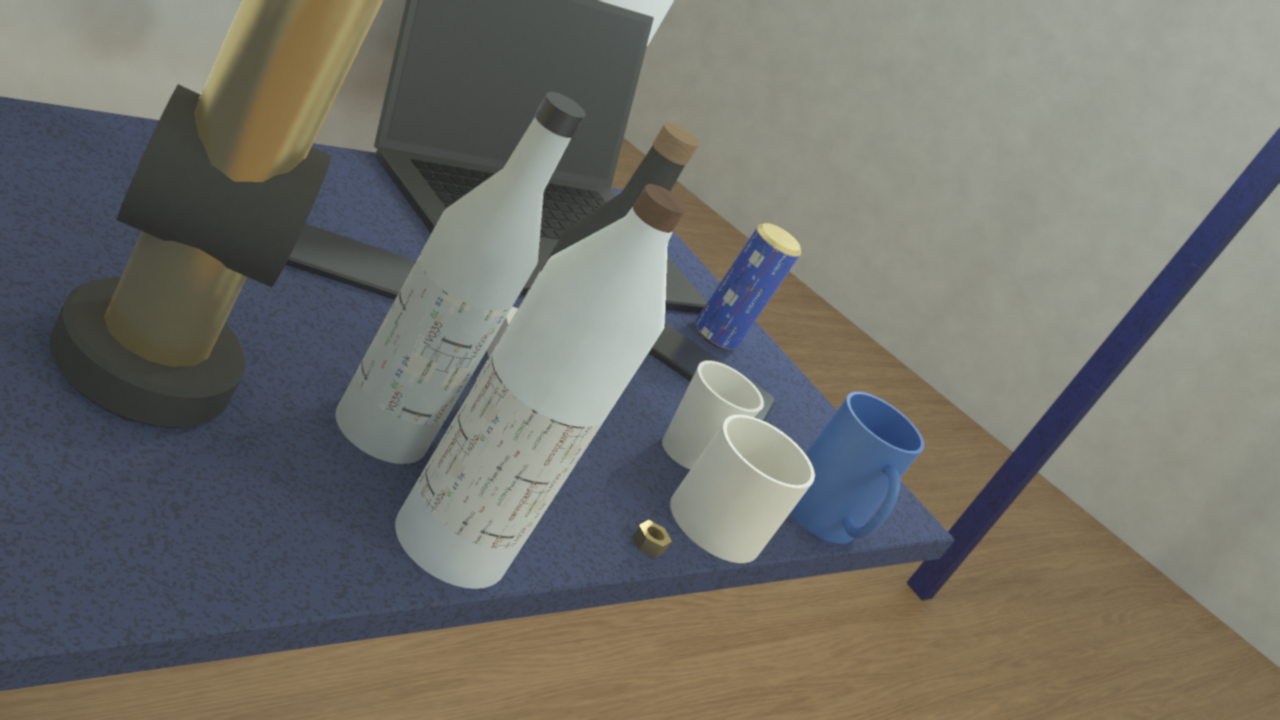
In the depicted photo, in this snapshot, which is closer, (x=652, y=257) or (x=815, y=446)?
(x=652, y=257)

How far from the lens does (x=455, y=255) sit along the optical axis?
41.40 inches

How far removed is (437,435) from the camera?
1.194m

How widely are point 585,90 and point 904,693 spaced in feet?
5.105

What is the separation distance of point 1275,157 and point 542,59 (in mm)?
1590

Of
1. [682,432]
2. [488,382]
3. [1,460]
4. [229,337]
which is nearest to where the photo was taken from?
[1,460]

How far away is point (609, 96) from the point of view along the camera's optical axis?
67.49 inches

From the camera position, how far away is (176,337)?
40.01 inches

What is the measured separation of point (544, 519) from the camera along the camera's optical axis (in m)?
1.178

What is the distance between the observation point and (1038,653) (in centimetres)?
320.9

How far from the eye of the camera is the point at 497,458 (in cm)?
100.7

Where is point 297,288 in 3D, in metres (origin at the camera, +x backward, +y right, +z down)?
(-1.260, -0.285, -0.060)

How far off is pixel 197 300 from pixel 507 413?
0.220 metres

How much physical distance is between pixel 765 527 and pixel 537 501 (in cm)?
28.7

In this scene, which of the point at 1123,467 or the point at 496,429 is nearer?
the point at 496,429

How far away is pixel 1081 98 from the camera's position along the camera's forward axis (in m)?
3.779

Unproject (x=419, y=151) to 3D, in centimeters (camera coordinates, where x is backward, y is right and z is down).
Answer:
(-156.3, -22.8, -21.5)

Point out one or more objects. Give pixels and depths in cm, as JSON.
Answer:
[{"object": "bottle", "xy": [542, 397], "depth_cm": 98.2}, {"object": "nut", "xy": [651, 539], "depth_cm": 120.8}]
